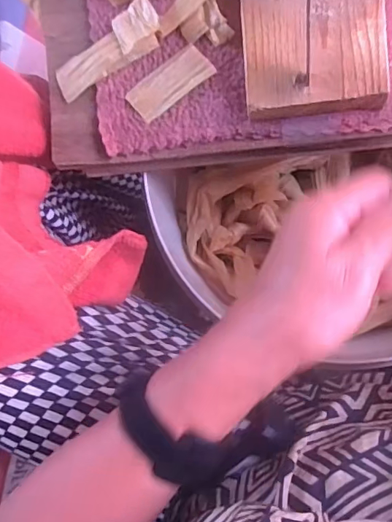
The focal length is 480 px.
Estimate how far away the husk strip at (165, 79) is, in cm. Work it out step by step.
Edge pixels: (134, 111), (205, 56)
Physical size ≈ 6.1 cm
Apparent size = √((205 - 134)² + (111 - 56)²) = 90 px
Depth = focal length · physical size / apparent size = 480 · 6.1 / 90 = 32.5 cm
